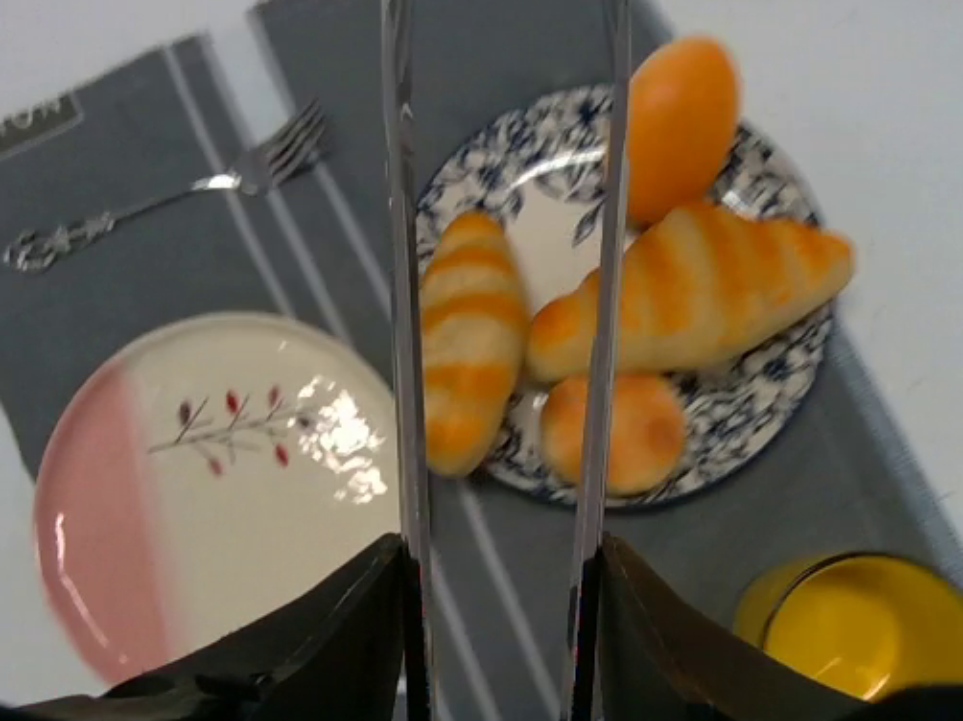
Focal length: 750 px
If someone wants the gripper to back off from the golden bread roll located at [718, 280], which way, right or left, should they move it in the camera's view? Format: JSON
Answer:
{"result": "left"}
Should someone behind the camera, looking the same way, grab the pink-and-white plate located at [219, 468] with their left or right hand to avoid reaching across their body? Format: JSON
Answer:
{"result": "left"}
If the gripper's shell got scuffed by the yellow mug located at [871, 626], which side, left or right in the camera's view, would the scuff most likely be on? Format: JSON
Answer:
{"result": "right"}
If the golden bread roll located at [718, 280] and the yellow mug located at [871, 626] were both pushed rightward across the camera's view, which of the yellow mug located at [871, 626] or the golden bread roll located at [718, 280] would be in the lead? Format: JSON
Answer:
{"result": "the yellow mug"}
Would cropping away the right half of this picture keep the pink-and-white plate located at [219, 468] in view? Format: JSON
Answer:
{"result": "yes"}
